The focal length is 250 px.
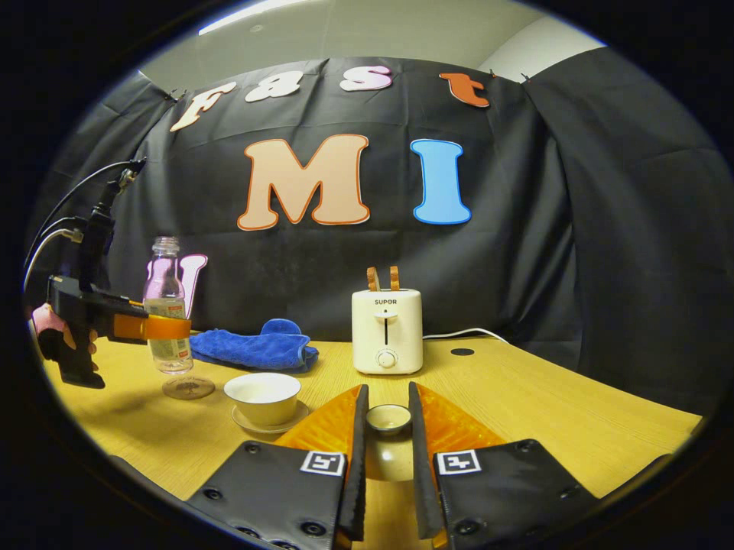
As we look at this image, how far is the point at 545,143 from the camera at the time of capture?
617 mm

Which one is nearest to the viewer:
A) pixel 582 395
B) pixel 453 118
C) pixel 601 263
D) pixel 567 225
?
pixel 582 395

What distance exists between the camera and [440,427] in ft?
0.277

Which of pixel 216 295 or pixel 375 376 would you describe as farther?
pixel 216 295

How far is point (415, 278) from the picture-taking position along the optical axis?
0.703m

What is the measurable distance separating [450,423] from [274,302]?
28.48 inches

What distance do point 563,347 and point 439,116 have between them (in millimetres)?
1004

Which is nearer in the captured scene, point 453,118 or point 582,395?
point 582,395

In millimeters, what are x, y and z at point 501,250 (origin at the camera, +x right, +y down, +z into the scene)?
(406, -89, 658)

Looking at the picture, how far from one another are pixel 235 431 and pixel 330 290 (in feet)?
1.768

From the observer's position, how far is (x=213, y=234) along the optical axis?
712 millimetres

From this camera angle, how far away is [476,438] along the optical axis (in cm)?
7.0

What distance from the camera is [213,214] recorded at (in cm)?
70.2

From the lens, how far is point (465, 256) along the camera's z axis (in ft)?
2.214

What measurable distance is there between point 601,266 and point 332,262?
2.710 feet

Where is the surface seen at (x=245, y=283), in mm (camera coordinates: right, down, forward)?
(-396, 27, 726)

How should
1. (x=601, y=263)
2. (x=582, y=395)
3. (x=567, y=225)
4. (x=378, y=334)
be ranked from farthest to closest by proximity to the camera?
(x=567, y=225)
(x=601, y=263)
(x=378, y=334)
(x=582, y=395)

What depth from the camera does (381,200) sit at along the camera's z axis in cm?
68.6

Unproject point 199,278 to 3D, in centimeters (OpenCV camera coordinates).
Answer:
(-61.1, 0.9, 73.5)

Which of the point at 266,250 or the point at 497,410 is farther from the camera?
the point at 266,250

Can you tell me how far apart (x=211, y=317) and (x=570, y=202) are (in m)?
1.345

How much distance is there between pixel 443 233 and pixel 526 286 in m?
0.326

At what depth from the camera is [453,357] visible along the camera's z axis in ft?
1.703
